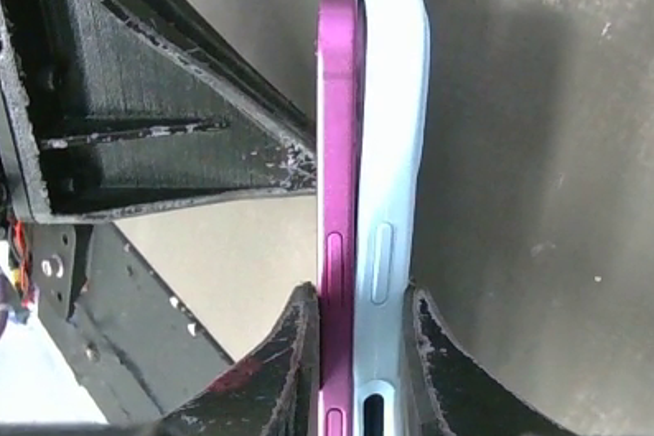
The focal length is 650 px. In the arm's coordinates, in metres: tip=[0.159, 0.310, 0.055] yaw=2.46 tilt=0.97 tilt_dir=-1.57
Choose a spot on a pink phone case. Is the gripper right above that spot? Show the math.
Pink phone case: at (341, 38)
Spot straight below the gripper: (475, 264)
Gap right in the image: about 0.012 m (measured in the arm's xy plane; from this camera angle, the point appears left of the landing spot)
Gap up in the image: about 0.056 m
Image right, in the arm's axes = (cos(yaw), sin(yaw)) = (cos(2.46), sin(2.46)) = (-0.777, 0.630)
Image up, in the arm's axes = (-sin(yaw), cos(yaw)) = (-0.630, -0.777)
Move = gap right * image right + gap up * image up = 0.012 * (-0.777, 0.630) + 0.056 * (-0.630, -0.777) = (-0.045, -0.036) m
Goal = tip + move = (0.159, 0.310) + (-0.045, -0.036) = (0.114, 0.274) m
Length of the move = sqrt((-0.045)^2 + (-0.036)^2) = 0.058 m
Lined up (within 0.02 m)? 0.058 >= 0.02, so no
